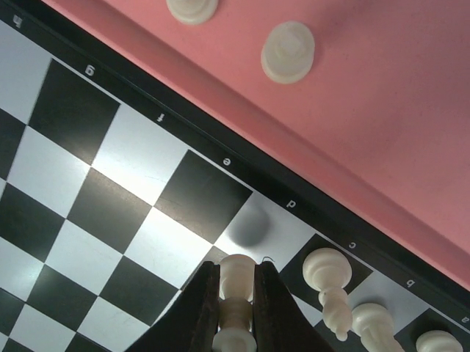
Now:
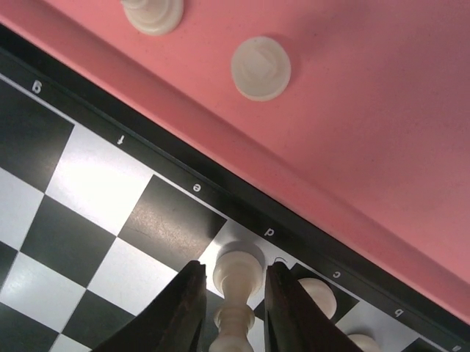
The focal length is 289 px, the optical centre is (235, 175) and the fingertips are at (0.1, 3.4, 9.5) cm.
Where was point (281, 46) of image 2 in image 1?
[310, 30]
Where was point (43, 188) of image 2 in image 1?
[90, 162]
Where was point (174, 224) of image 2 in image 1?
[205, 195]
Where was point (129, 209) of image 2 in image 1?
[165, 181]
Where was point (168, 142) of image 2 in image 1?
[203, 121]
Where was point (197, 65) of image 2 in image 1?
[228, 52]
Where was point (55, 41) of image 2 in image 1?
[106, 30]
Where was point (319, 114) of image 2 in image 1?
[338, 97]
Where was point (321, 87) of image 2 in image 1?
[340, 72]
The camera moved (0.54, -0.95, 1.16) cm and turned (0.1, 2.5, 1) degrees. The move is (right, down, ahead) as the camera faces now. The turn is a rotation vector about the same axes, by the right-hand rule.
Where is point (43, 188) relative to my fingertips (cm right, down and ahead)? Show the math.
In image 1: (90, 162)
Lens distortion: small
With the camera's turn undone = (90, 162) rotated by (-0.1, -2.5, -1) degrees = (74, 165)
Shift in x = 74 − 43 = 31 px
Pixels from centre = 74 − 235 = -161 px
Depth = (focal length × move right − pixels from centre × move ahead) ÷ shift = (289 × 0.54 − (-161) × 1.16) ÷ 31 = (156.06 − (-186.76)) ÷ 31 = 342.82 ÷ 31 = 11.1 cm
Right of the camera = (x − centre x) × depth ÷ focal length = (43 − 235) × 11.1 ÷ 289 = -7.4 cm
Down from the camera = (y − centre y) × depth ÷ focal length = (188 − 175) × 11.1 ÷ 289 = 0.5 cm
Offset = (right, down, depth) − fingertips = (-7.4, 0.5, 11.1) − (0.1, 3.4, 9.5) = (-7.5, -2.9, 1.6) cm
Would the fingertips close on that exact spot? no
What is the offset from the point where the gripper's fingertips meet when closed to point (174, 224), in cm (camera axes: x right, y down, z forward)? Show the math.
In image 1: (205, 195)
Lens distortion: small
With the camera's turn undone = (205, 195) rotated by (-0.1, -2.5, -1) degrees = (193, 196)
Shift in y = 196 − 224 = -28 px
Pixels from centre = 196 − 175 = 21 px
Depth = (focal length × move down − pixels from centre × move ahead) ÷ shift = (289 × (-0.95) − 21 × 1.16) ÷ (-28) = (-274.55 − 24.36) ÷ (-28) = -298.91 ÷ (-28) = 10.7 cm
Right of the camera = (x − centre x) × depth ÷ focal length = (174 − 235) × 10.7 ÷ 289 = -2.3 cm
Down from the camera = (y − centre y) × depth ÷ focal length = (224 − 175) × 10.7 ÷ 289 = 1.8 cm
Offset = (right, down, depth) − fingertips = (-2.3, 1.8, 10.7) − (0.1, 3.4, 9.5) = (-2.4, -1.6, 1.2) cm
Would the fingertips close on that exact spot? no
